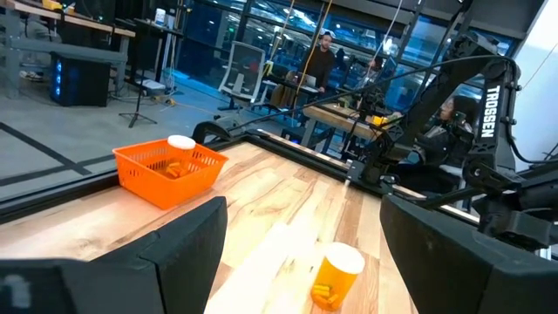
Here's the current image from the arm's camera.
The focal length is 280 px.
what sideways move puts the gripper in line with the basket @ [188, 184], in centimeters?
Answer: 14.5 cm to the left
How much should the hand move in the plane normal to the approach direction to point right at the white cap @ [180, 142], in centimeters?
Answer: 18.0 cm to the left, 7.9 cm down
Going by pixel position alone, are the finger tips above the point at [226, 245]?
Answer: yes
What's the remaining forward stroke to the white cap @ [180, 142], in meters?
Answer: 0.357 m
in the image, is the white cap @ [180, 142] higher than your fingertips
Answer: yes
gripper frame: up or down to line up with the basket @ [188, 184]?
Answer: down
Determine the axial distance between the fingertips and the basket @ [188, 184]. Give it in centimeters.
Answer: 27.4 cm
